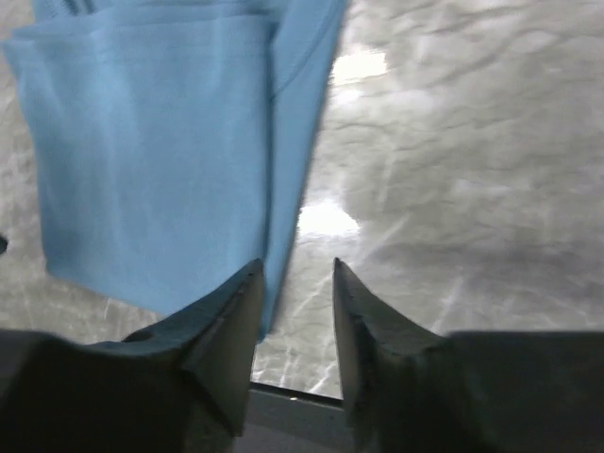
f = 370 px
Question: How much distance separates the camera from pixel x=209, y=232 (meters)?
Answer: Its depth is about 0.232 m.

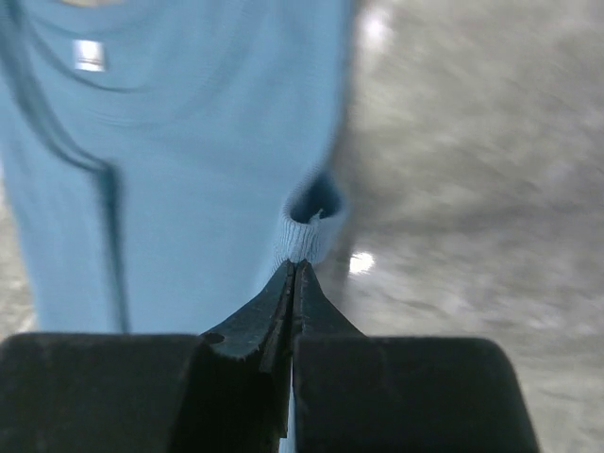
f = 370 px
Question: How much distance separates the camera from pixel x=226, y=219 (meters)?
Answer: Its depth is about 0.221 m.

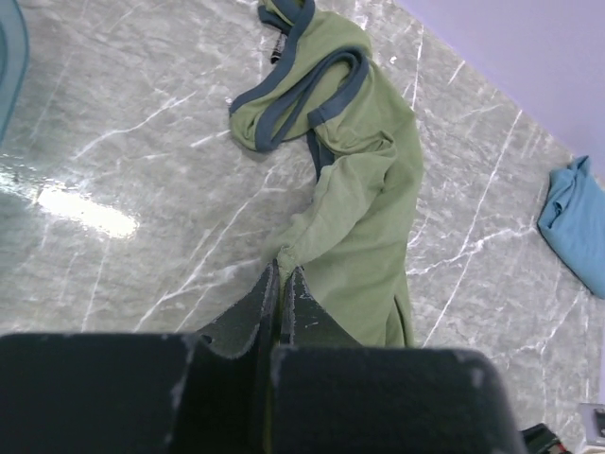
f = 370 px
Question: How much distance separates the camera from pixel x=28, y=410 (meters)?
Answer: Its depth is about 0.030 m.

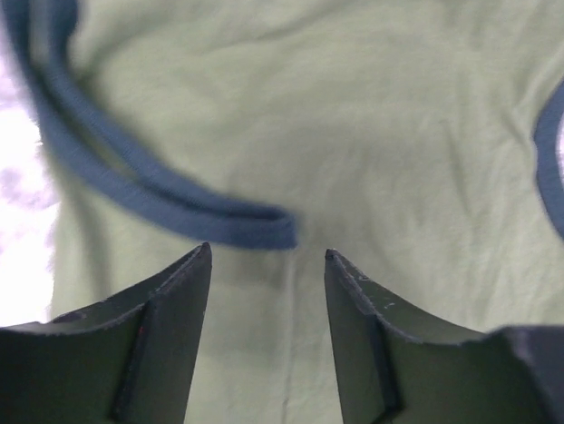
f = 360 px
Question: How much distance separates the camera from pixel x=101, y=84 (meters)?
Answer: Its depth is about 0.170 m.

